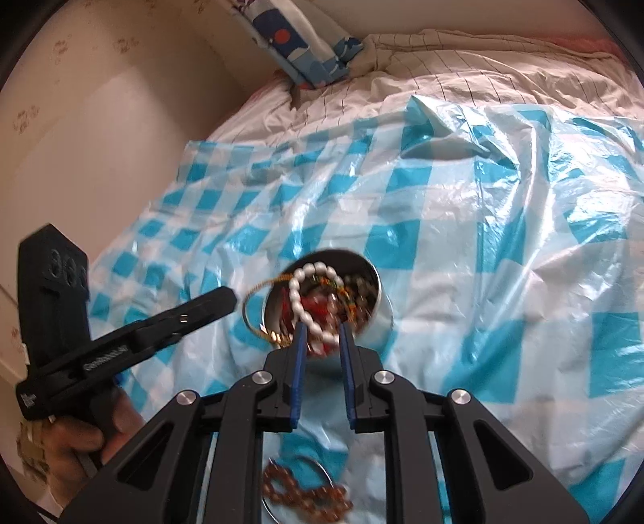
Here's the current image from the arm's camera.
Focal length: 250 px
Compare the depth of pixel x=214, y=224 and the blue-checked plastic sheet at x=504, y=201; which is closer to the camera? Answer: blue-checked plastic sheet at x=504, y=201
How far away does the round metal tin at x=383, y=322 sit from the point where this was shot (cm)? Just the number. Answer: 17.2
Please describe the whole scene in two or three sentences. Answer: A black two-jaw gripper points at a round container filled with beads and bangles, resting on a shiny blue and white checked plastic sheet. A string of brown beads and a metal ring lie closer to the gripper, and a person's hand is visible at the lower left. Striped fabric and a pale wall are in the background.
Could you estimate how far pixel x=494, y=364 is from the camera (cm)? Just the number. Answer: 11.9
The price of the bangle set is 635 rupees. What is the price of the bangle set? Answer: The bangle set costs 635 rupees.
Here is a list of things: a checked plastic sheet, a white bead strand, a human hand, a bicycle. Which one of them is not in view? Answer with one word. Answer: Bicycle
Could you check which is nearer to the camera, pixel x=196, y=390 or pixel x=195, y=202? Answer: pixel x=196, y=390
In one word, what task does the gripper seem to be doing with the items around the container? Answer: Sorting
